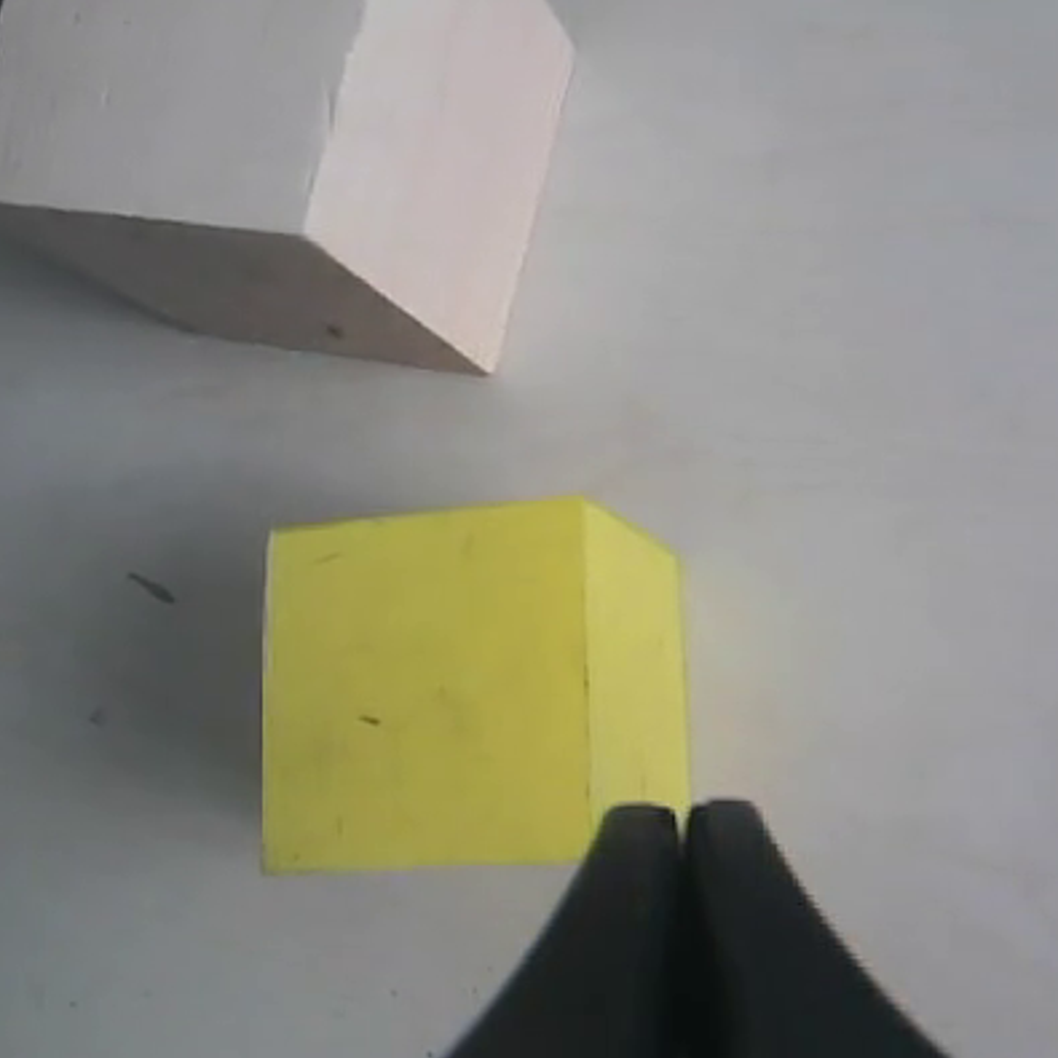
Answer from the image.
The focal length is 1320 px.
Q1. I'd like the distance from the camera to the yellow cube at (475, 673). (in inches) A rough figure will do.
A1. 9 in

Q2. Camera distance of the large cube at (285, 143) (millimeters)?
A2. 225 mm

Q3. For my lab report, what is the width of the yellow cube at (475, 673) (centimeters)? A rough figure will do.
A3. 8 cm

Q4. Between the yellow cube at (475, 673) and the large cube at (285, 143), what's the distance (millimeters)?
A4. 95 mm

